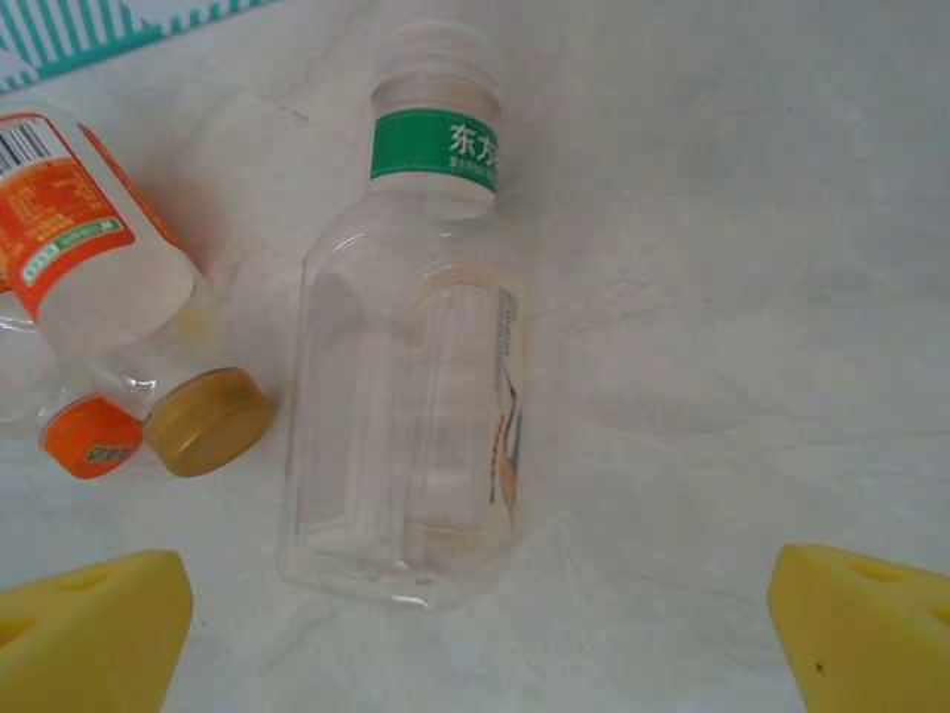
If the arm jogs its gripper a bit to the right in the camera image, does that move it toward or away from the tan cap at pixel (210, 424)?
Answer:
Away from
To push the orange-capped bottle at pixel (89, 438) out of the shot without it ever being centred, should the camera turn right or left?
Answer:
Right
If a vertical line through the gripper splits the frame and I delete the piece holding the orange-capped bottle at pixel (89, 438), is it the left or right piece that gets deleted?
Answer:
Left
